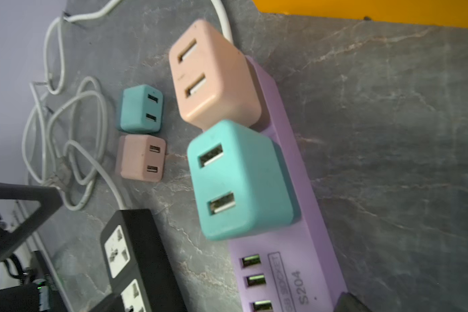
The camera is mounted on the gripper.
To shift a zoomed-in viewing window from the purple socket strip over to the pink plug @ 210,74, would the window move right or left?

left

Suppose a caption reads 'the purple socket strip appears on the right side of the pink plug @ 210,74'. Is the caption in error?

no

